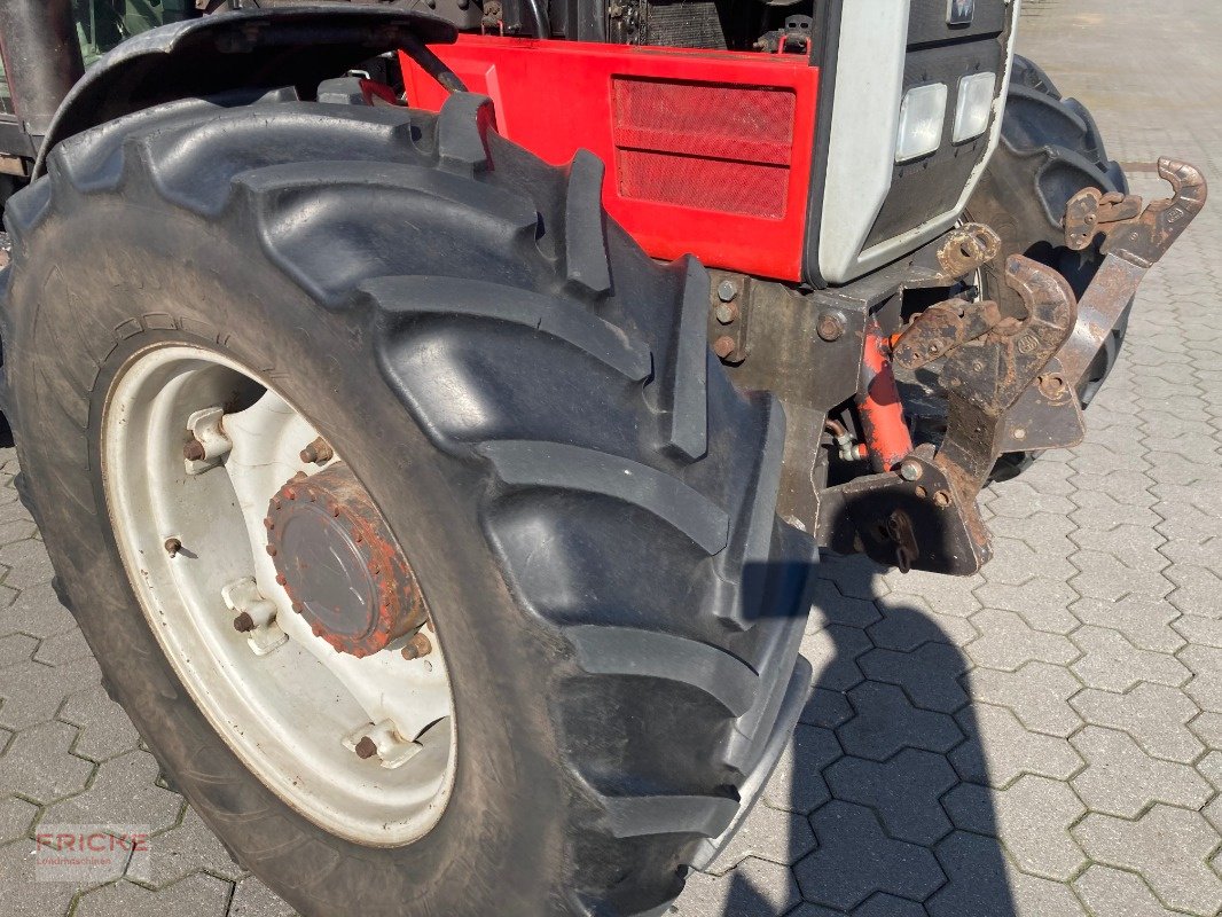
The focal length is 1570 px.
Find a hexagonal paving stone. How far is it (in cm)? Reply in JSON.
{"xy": [1132, 776], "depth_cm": 246.5}
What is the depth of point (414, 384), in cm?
166.0
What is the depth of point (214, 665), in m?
2.202
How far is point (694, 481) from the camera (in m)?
1.754
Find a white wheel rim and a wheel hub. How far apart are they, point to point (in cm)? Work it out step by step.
White wheel rim: pixel (204, 642), depth ≈ 220.6 cm
Wheel hub: pixel (343, 563), depth ≈ 192.5 cm
Offset in the image plane ≈ 27.4 cm
Depth offset = 220.6 - 192.5 = 28.1 cm
Total distance = √(offset in the image plane² + depth offset²) = √(27.4² + 28.1²) = 39.2 cm
